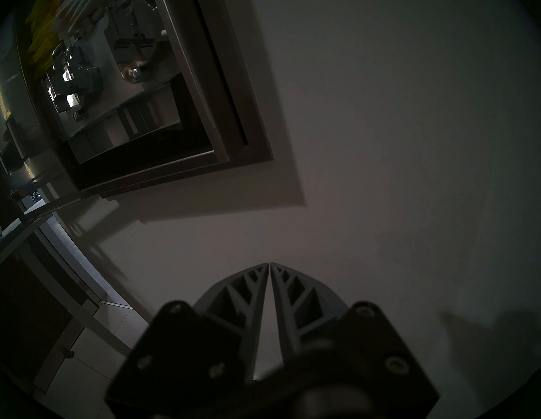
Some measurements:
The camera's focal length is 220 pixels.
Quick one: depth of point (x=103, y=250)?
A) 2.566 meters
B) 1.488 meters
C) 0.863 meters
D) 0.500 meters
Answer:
D
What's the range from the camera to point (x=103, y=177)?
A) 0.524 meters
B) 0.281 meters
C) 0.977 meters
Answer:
B
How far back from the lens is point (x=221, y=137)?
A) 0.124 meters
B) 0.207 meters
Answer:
B
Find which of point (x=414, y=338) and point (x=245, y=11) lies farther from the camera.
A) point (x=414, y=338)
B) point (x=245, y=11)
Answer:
A
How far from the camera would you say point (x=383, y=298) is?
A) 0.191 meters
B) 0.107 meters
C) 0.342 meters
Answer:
C
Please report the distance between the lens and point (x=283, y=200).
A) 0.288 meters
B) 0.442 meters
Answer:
A
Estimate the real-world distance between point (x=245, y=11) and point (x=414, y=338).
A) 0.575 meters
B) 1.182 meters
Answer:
A
